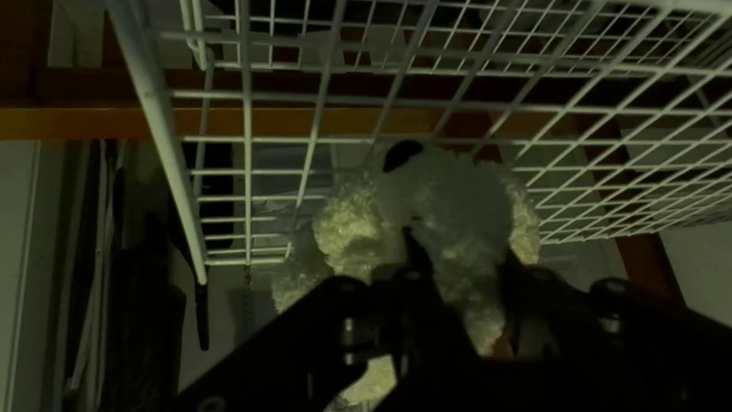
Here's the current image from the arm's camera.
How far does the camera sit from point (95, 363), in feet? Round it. 5
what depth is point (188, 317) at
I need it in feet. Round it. 6
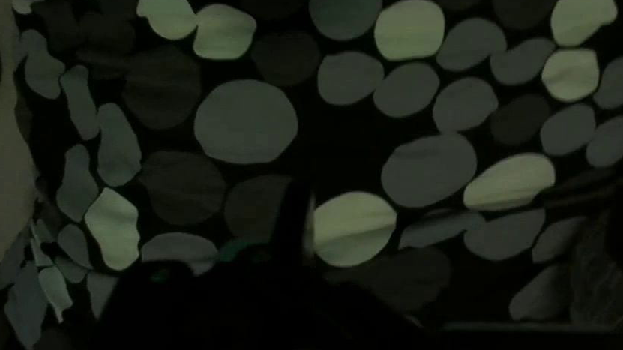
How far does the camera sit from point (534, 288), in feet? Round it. 2
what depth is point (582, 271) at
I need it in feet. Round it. 2
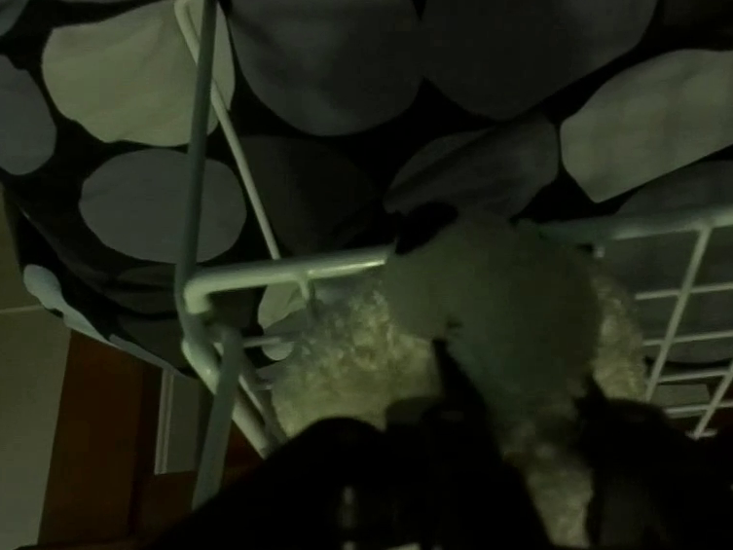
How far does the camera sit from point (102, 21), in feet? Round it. 1
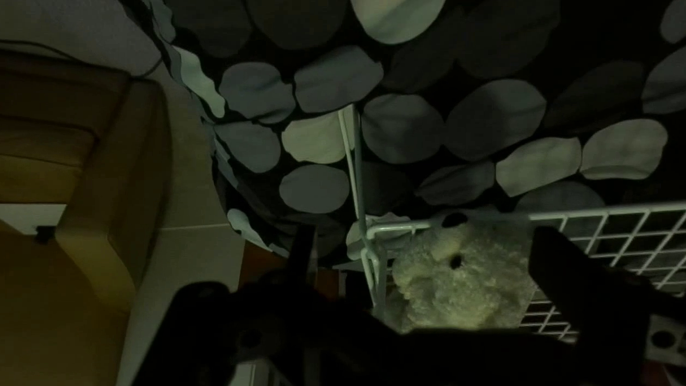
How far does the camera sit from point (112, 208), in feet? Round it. 3
